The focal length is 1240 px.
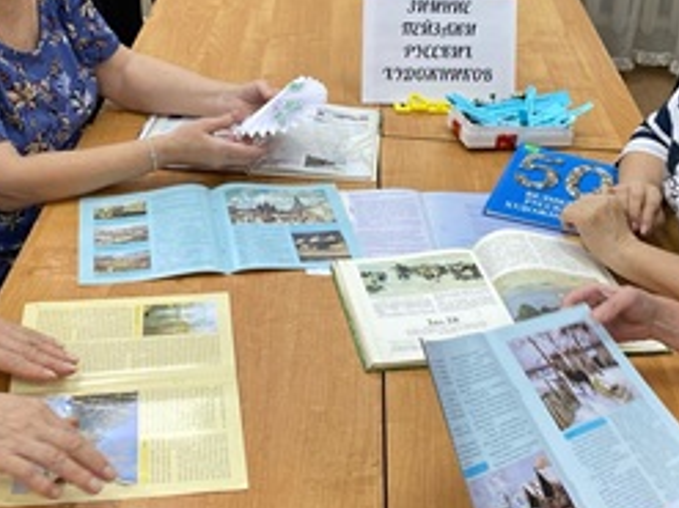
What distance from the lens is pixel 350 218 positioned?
5.60 ft

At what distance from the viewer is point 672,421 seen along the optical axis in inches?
50.2

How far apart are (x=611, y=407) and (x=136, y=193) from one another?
2.61 ft

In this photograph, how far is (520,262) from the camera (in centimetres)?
156

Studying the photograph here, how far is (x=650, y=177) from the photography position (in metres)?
1.80

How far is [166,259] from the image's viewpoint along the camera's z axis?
1580mm

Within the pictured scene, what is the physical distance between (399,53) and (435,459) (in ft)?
3.37

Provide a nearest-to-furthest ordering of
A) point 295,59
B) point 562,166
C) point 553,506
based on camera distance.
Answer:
point 553,506
point 562,166
point 295,59

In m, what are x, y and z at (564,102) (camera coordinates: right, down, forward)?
(0.38, -0.26, 2.08)

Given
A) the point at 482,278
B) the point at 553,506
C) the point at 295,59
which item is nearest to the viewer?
the point at 553,506

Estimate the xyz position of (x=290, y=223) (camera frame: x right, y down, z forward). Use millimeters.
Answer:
(-66, -41, 1686)

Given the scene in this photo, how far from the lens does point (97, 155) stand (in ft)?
5.78

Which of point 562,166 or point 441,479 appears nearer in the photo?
point 441,479

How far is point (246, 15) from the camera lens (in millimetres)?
2489

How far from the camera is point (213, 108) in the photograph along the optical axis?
6.73ft

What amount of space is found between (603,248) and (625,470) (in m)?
0.46

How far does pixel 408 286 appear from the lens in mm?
1520

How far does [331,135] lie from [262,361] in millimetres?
660

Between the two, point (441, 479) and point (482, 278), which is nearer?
point (441, 479)

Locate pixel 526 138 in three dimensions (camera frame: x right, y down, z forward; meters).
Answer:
(0.30, -0.19, 1.98)

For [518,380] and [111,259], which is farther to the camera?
[111,259]

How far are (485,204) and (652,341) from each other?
39 centimetres

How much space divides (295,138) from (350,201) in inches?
9.0
